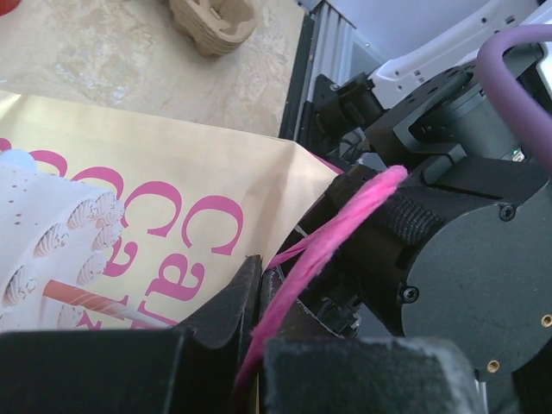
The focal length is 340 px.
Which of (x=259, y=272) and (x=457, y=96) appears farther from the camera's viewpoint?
(x=457, y=96)

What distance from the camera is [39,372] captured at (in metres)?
0.030

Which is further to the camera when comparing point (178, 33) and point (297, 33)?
point (297, 33)

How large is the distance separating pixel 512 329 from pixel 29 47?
46.8 cm

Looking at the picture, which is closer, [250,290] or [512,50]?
[250,290]

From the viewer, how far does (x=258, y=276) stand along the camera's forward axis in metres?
0.119

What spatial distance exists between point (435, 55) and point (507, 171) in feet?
1.120

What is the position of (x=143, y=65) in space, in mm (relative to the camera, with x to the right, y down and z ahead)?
(-176, -184, 426)

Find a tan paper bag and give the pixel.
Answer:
[173,165]

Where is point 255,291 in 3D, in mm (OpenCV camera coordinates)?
(-8, 26, 106)

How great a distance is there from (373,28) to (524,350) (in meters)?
0.777

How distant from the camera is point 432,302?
3.82 inches

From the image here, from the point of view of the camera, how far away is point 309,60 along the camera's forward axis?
0.635 metres

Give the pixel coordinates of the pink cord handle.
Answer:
(345, 216)

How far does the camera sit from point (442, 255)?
9.6 cm

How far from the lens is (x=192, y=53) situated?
1.562 feet

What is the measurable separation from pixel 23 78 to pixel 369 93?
418 millimetres

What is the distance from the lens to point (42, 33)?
363 mm

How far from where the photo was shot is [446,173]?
0.142 metres
